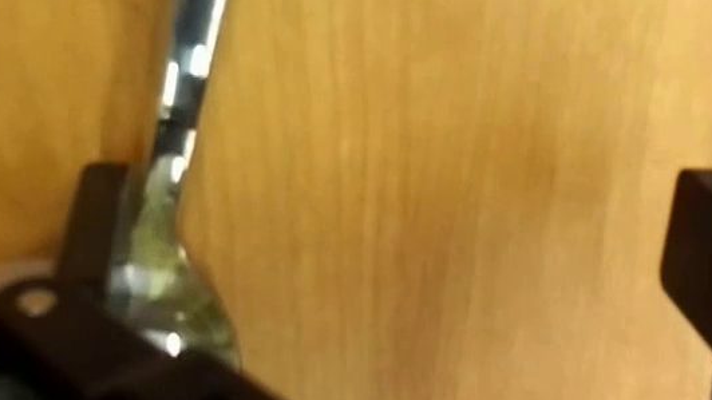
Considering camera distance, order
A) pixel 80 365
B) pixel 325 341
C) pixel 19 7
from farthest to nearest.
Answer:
1. pixel 325 341
2. pixel 19 7
3. pixel 80 365

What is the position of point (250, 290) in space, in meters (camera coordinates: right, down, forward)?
(-0.019, 0.016, 0.174)

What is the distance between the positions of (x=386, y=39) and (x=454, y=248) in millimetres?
40

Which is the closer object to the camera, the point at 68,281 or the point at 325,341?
the point at 68,281

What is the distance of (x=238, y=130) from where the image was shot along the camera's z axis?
0.166m

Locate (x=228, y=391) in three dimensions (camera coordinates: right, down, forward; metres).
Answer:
(-0.012, 0.018, 0.092)

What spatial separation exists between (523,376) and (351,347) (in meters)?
0.033

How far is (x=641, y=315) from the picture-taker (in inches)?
7.63

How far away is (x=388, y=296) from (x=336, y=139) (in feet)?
0.100

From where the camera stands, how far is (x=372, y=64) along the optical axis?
6.64 inches

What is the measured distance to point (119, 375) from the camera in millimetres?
94

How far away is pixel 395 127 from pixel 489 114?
17mm

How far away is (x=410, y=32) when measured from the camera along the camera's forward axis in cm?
16.9

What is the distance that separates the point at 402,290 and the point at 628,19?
0.204 ft

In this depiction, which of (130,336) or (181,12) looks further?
(181,12)

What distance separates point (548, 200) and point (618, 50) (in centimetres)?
2.9

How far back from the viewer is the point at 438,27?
0.170 meters

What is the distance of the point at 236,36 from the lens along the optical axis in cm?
16.2

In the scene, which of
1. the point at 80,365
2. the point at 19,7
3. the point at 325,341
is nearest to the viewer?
the point at 80,365

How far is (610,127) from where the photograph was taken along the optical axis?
182 millimetres

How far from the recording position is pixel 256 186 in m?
0.169

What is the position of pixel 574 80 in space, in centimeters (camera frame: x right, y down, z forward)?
(3.8, -2.1, 17.8)

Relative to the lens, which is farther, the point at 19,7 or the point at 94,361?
the point at 19,7
